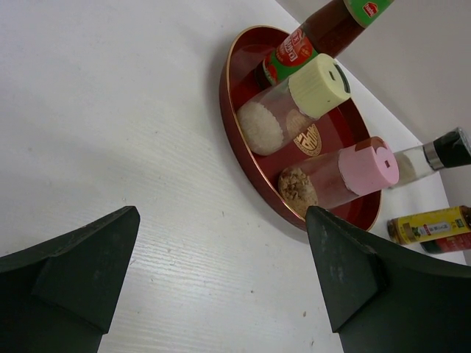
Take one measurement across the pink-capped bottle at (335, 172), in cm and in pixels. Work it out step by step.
Actual span ≈ 5.2 cm
Edges: (329, 153), (346, 202)
Apparent span = √((346 − 329)² + (202 − 153)²) = 52 px
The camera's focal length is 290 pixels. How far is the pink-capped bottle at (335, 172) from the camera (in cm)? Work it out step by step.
Distance = focal length × actual span ÷ apparent span = 290 × 5.2 ÷ 52 = 29.0 cm
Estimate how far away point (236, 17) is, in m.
0.397
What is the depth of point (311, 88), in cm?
24.2
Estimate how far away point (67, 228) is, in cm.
18.3
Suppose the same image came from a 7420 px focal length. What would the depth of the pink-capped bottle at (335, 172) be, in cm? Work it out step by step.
Distance = focal length × actual span ÷ apparent span = 7420 × 5.2 ÷ 52 = 742.0 cm
